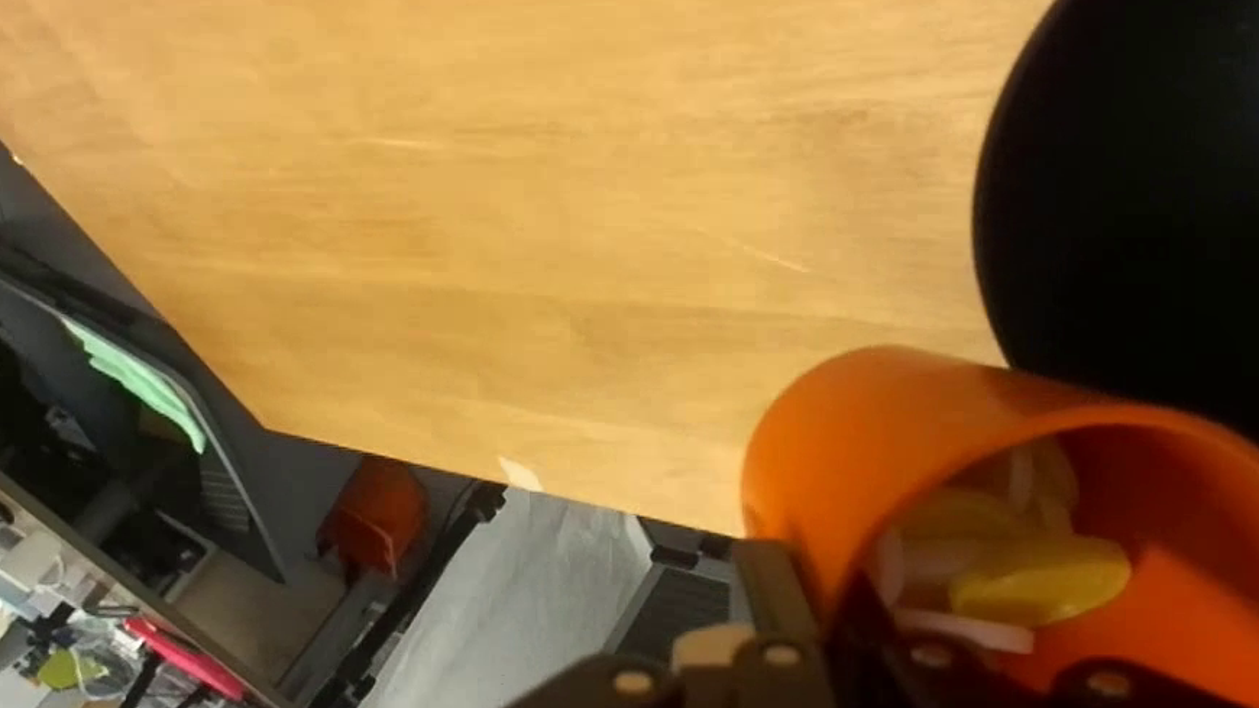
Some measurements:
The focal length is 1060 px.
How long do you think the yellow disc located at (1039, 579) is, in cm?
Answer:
about 3.0 centimeters
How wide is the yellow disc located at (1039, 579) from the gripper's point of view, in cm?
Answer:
about 1.5 centimeters
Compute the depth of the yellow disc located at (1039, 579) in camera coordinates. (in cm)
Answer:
about 17.1 centimeters
